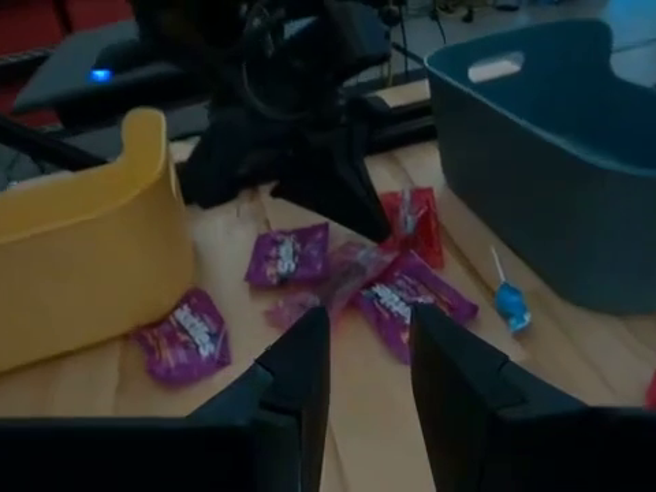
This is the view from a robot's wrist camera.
- For a straight-on approach to the magenta packet @ (185,342), what lateral and vertical repositioning does the gripper need first? (in centimetres) Number only. Use signs: + is right and down.
= (-10.7, +12.0)
- gripper has to go left to reach the yellow bin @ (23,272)?
= yes
- The purple packet @ (289,257), left of the hand or right of it?
= left
- How far must the fingertips go to be at the pale pink packet @ (358,260)? (in centimetres) Number only.
= 26.0
